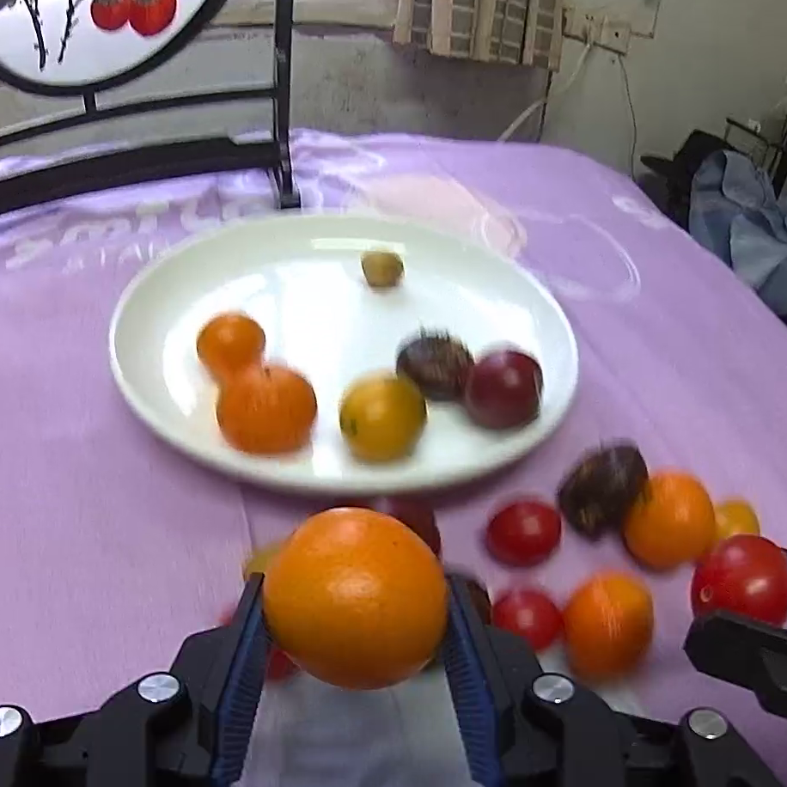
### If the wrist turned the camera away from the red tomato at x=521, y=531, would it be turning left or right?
Left.

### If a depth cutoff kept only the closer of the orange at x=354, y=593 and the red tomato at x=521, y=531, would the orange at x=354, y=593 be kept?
Yes.

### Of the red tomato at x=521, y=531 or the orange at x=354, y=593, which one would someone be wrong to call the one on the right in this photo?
The orange.

